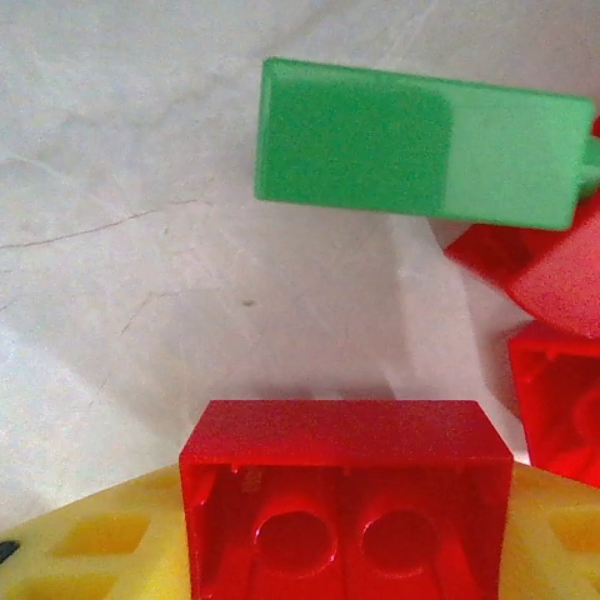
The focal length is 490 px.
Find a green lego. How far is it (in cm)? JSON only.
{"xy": [353, 138], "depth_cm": 5.6}
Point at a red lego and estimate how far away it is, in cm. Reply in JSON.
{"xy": [350, 499], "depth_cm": 7.9}
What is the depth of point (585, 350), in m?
0.079
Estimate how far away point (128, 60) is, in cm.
8.1
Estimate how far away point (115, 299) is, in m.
0.090
